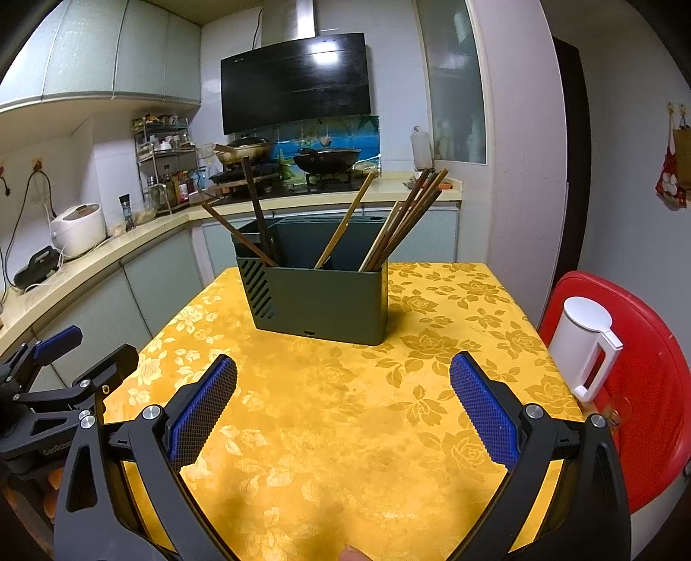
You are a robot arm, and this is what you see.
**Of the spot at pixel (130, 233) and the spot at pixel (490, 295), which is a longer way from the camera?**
spot at pixel (130, 233)

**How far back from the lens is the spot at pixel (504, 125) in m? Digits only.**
0.567

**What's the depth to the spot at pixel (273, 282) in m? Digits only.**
0.363

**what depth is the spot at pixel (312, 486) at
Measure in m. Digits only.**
0.187

